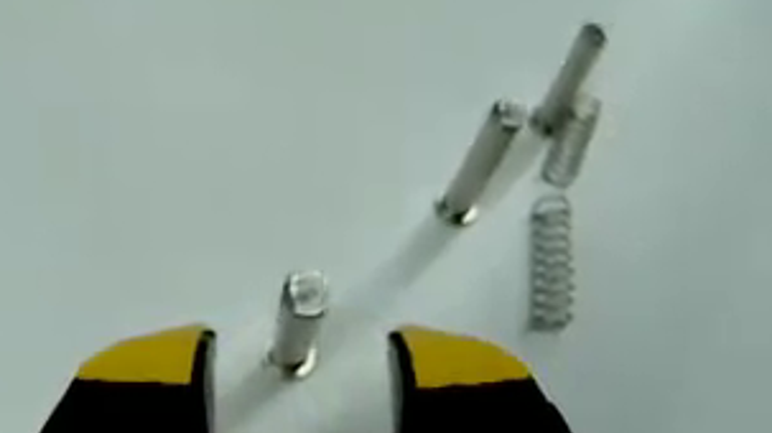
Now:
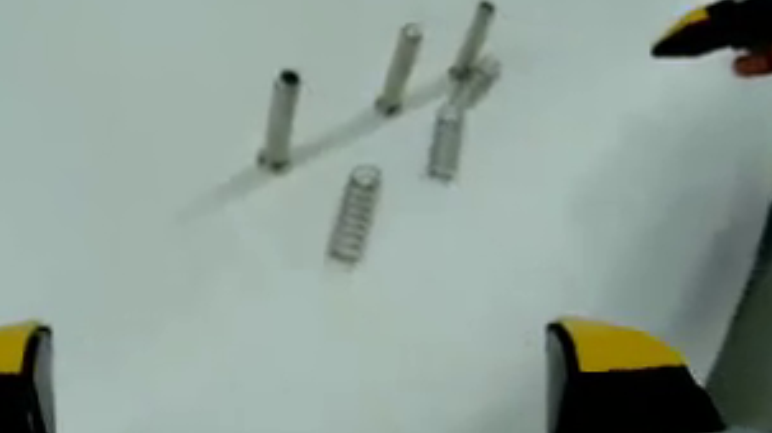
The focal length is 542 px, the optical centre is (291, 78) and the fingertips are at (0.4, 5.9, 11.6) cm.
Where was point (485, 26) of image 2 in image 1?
[587, 62]
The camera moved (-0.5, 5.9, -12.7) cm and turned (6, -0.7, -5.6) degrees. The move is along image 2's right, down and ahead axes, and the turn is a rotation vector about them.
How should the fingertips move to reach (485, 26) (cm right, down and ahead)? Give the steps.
In image 1: (587, 62)
Lens distortion: significant, but it mostly cancels in the depth
Corrected for the turn = (587, 62) rotated by (-6, 0.7, 5.6) degrees = (595, 149)
Disparity in y = 149 − 26 = 123 px
Pixels from centre = 149 − 78 = 71 px
Depth = (focal length × move down − pixels from centre × move ahead) ÷ disparity = (542 × 5.9 − 71 × (-12.7)) ÷ 123 = (3197.8 − (-901.7)) ÷ 123 = 4099.5 ÷ 123 = 33.3 cm
Right of the camera ≈ 12.5 cm
Down from the camera ≈ -3.4 cm
From the fingertips = (right, down, depth) − fingertips = (12.5, -3.4, 33.3) − (0.4, 5.9, 11.6) = (12.1, -9.3, 21.7) cm
Is that point where the fingertips would close? no
